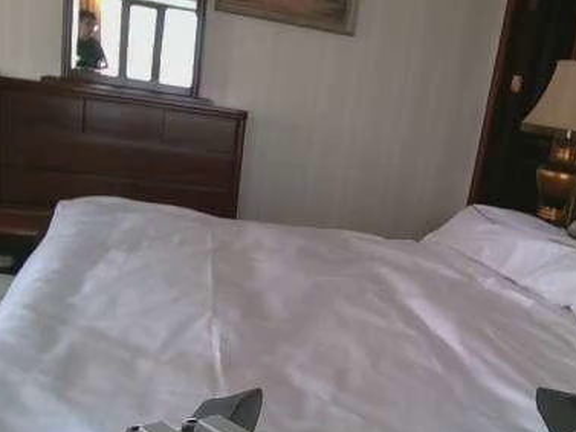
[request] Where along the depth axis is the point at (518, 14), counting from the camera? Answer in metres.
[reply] I'd say 3.62 m.
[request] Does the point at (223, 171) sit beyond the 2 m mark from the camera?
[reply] yep
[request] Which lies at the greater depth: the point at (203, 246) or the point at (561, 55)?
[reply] Farther: the point at (561, 55)
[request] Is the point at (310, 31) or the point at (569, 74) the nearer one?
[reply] The point at (569, 74) is closest.
